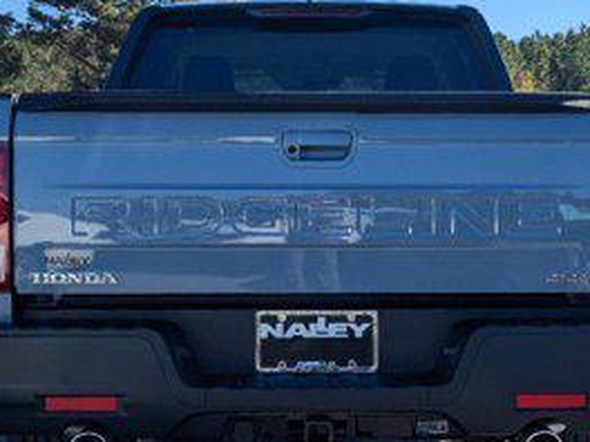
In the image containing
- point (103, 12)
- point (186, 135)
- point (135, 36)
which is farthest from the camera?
point (103, 12)

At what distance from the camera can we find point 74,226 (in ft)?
11.4

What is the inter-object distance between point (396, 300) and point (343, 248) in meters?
0.24

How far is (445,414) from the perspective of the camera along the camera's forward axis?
3.48 metres

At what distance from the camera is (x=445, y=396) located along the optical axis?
3.46 meters

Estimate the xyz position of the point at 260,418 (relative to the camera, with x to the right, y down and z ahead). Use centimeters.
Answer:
(-11, 61, 350)

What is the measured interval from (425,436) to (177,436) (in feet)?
2.59

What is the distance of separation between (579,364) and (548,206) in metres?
0.50

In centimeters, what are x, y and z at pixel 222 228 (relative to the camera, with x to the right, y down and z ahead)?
(-22, 2, 348)

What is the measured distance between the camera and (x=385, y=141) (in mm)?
3458

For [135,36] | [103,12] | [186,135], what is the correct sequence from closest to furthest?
[186,135]
[135,36]
[103,12]

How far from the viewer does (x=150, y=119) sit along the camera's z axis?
3460 mm

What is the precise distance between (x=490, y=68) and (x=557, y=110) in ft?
5.30

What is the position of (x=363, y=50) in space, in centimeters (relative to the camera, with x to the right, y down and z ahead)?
(31, -77, 514)

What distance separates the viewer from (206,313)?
3553mm

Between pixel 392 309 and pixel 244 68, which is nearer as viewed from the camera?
pixel 392 309

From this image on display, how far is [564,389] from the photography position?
3.47 meters

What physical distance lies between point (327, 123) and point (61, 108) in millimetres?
814

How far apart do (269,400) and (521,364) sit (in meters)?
0.78

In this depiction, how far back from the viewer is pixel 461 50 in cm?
515

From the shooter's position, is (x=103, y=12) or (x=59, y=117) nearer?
(x=59, y=117)

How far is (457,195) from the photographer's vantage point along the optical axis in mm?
3442

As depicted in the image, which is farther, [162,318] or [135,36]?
[135,36]
